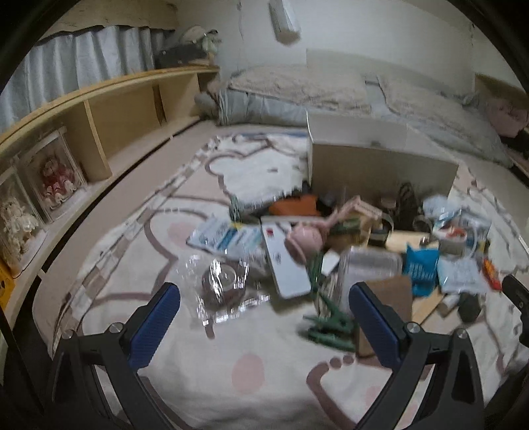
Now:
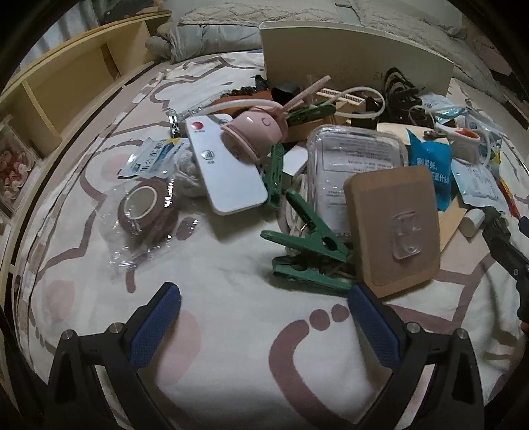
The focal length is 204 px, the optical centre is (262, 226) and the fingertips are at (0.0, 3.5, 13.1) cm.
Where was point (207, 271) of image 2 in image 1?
[268, 331]
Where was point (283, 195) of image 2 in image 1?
[318, 290]
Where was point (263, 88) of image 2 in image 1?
[307, 191]
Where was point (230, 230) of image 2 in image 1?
[284, 306]
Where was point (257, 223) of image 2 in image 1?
[302, 303]
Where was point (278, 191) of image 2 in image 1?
[317, 285]
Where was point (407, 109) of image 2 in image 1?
[412, 218]
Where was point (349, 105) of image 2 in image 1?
[370, 220]
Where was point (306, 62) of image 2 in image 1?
[343, 172]
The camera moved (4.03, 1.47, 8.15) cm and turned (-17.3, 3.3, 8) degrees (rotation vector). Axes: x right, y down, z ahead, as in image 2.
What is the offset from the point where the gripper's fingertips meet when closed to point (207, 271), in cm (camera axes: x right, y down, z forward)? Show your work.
Same point in image 1: (268, 331)
Lens distortion: too large to triangulate
Estimated depth ~ 12.3 cm
Right of the camera ~ -3.5 cm
Down from the camera ~ 2.8 cm
Offset = (right, down, depth) - fingertips = (-3.5, 2.8, 12.3) - (0.0, 3.5, 13.1) = (-3.5, -0.7, -0.8) cm
Would the fingertips close on that exact spot? maybe
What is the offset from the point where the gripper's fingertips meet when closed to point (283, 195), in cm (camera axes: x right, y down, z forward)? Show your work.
Same point in image 1: (318, 290)
Lens distortion: too large to triangulate
Estimated depth ~ 14.7 cm
Right of the camera = (x - centre x) * depth / focal length = (283 - 262) * 14.7 / 204 = 1.5 cm
Down from the camera = (y - centre y) * depth / focal length = (195 - 226) * 14.7 / 204 = -2.2 cm
Offset = (right, down, depth) - fingertips = (1.5, -2.2, 14.7) - (0.0, 3.5, 13.1) = (1.5, -5.7, 1.6) cm
Would the fingertips close on that exact spot? no
